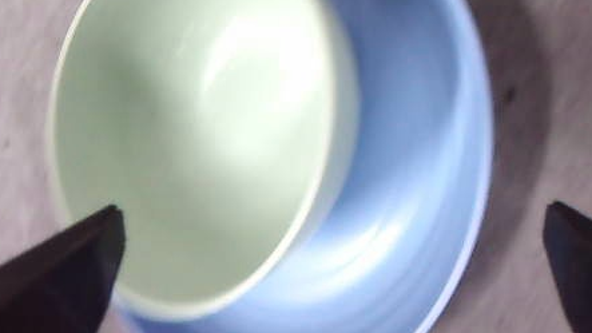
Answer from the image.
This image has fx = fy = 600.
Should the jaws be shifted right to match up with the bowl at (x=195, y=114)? Nope
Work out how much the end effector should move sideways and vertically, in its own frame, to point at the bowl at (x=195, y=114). You'd move 2.6 in left and 1.8 in down.
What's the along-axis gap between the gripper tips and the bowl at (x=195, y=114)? I'd say 6.0 in.
